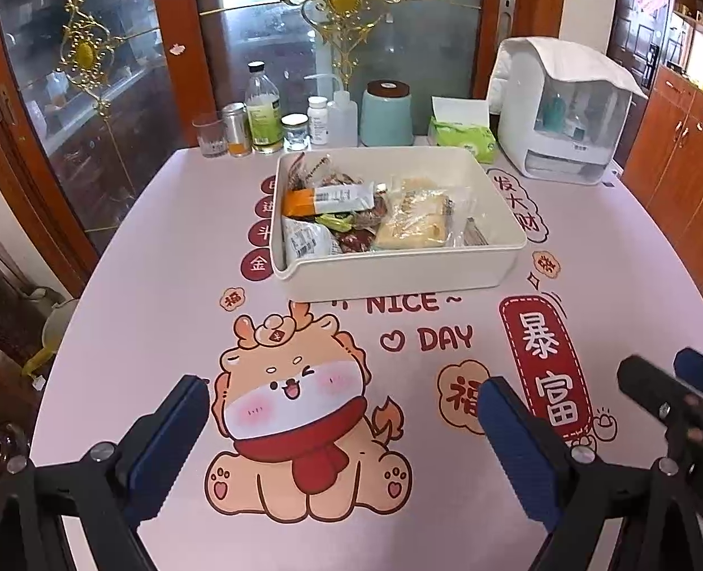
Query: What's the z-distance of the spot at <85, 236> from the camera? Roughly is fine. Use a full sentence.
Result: The distance between the lens and the spot at <85, 236> is 0.97 m.
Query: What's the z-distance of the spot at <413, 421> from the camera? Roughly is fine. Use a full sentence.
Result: The distance between the lens and the spot at <413, 421> is 0.34 m.
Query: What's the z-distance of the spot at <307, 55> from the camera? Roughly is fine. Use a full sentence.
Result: The distance between the lens and the spot at <307, 55> is 0.62 m.
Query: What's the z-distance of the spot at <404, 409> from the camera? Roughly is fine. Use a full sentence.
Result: The distance between the lens and the spot at <404, 409> is 0.35 m.
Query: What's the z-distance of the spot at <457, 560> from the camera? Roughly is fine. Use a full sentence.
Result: The distance between the lens and the spot at <457, 560> is 0.24 m.
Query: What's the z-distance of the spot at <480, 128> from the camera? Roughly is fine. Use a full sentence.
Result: The distance between the lens and the spot at <480, 128> is 0.64 m.
